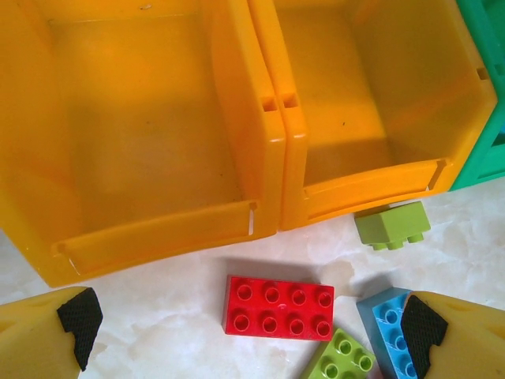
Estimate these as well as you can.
### Tell me which way, left or right, the TCP should go for the green bin located at (485, 150).
1: right
2: left
1: right

### In gripper terms, how much left/right and up/down until the tool tip points at the flat red brick located at (278, 306)?
1: 17 mm right, 66 mm down
2: 17 mm right, 66 mm up
1: 17 mm right, 66 mm down

### Which way is the blue brick located at (385, 324), left or right of the gripper jaws?
1: right
2: left
1: right

